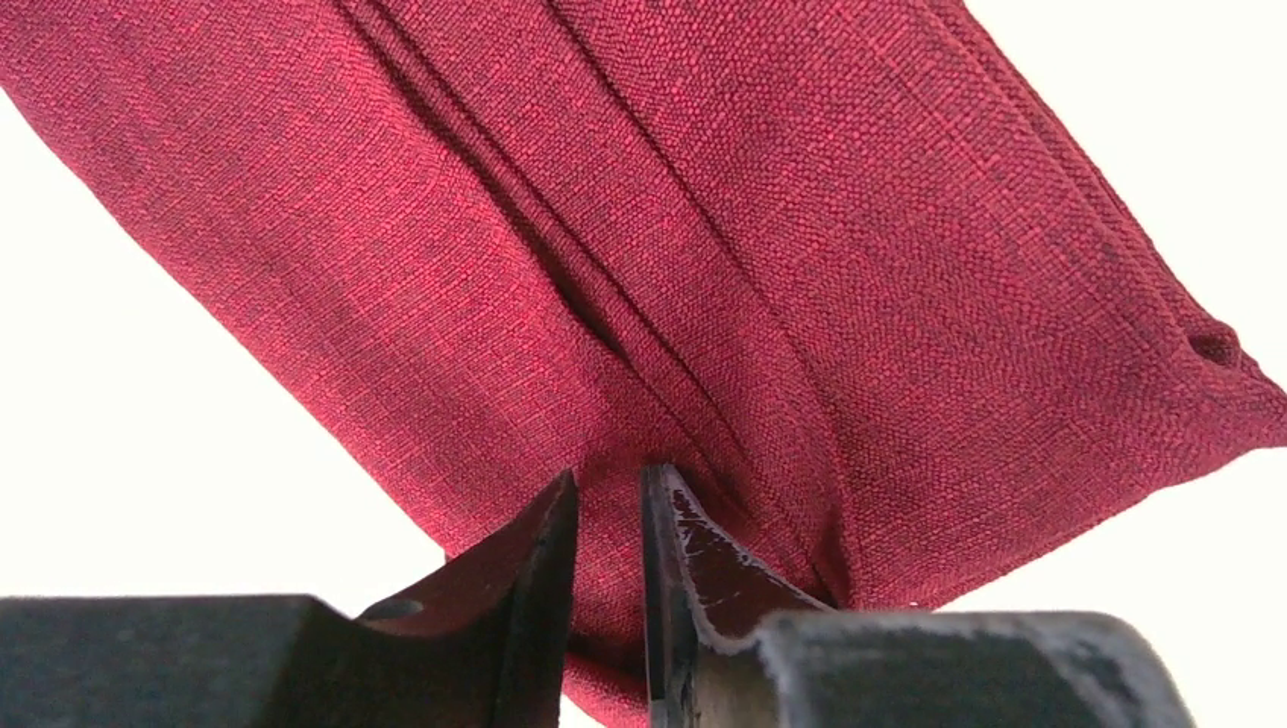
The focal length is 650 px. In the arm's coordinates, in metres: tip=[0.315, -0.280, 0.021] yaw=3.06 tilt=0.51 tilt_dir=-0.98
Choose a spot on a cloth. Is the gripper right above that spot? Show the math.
Cloth: pixel (601, 235)
Spot straight below the gripper: (619, 480)
Offset right in the picture ≈ -0.003 m
Offset up in the picture ≈ 0.056 m
Picture right, in the arm's axes = (cos(yaw), sin(yaw)) = (cos(3.06), sin(3.06)) = (-0.997, 0.082)
Picture up, in the arm's axes = (-sin(yaw), cos(yaw)) = (-0.082, -0.997)
Move = offset right × picture right + offset up × picture up = -0.003 × (-0.997, 0.082) + 0.056 × (-0.082, -0.997) = (-0.002, -0.056) m
New position = tip + move = (0.315, -0.280) + (-0.002, -0.056) = (0.313, -0.336) m
Distance to move = √((-0.002)² + (-0.056)²) = 0.056 m
Lined up (within 0.02 m)? 0.056 ≥ 0.02, so no
